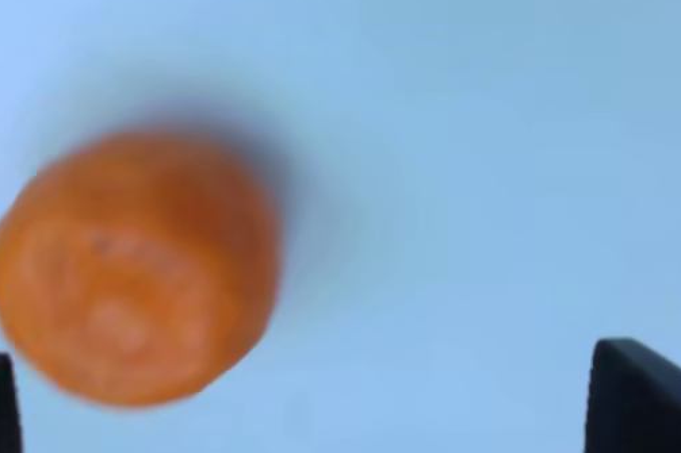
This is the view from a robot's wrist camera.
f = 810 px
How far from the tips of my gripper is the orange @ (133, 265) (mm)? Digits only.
74
